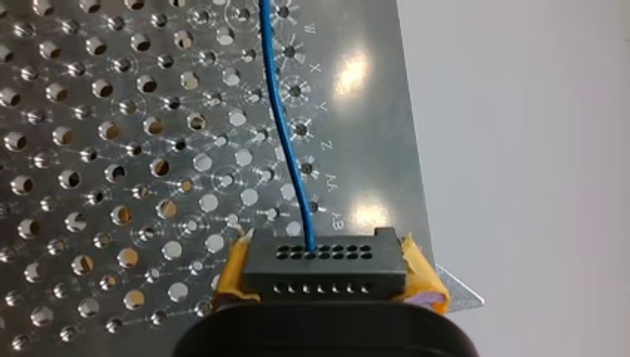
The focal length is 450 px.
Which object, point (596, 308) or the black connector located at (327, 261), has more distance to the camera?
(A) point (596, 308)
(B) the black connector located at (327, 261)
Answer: A
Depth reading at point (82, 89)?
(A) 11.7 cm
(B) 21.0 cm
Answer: B
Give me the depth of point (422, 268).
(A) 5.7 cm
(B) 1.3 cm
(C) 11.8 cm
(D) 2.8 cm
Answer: C
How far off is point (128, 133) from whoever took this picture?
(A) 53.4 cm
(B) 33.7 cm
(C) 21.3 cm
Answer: C
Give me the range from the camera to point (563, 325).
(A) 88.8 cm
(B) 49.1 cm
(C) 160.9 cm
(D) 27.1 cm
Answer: D
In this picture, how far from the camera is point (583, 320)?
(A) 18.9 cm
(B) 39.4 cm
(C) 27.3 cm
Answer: C
